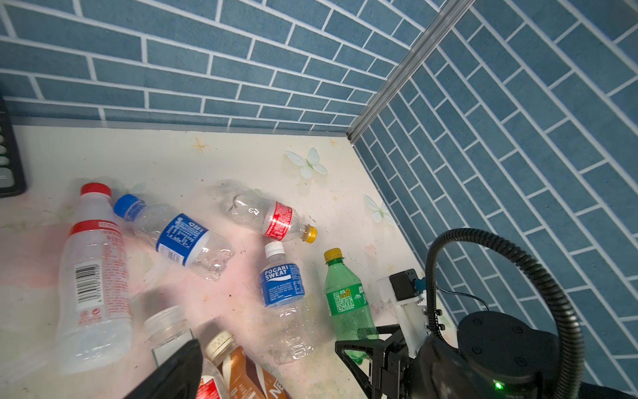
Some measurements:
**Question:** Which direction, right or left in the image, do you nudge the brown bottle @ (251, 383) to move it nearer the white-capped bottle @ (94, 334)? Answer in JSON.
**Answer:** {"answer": "left"}

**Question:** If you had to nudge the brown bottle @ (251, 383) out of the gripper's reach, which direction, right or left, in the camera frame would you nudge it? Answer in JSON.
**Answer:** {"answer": "left"}

